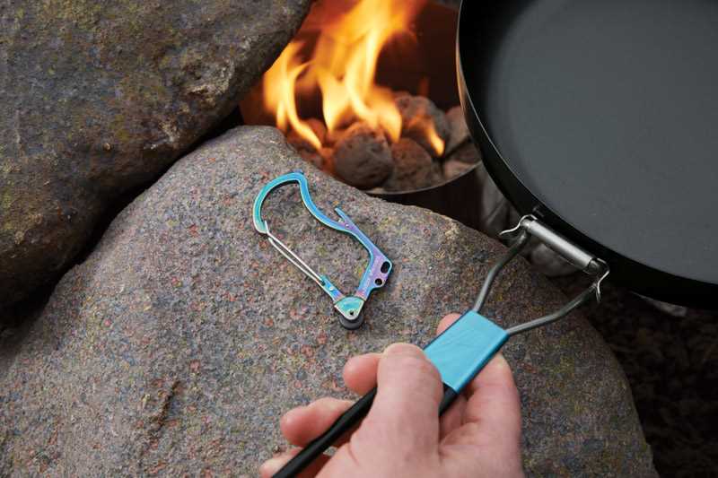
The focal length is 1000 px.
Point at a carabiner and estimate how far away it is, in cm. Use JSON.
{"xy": [343, 225], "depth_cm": 44.7}
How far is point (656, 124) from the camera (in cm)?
45.9
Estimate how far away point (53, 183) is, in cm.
46.1
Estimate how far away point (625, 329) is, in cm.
60.9
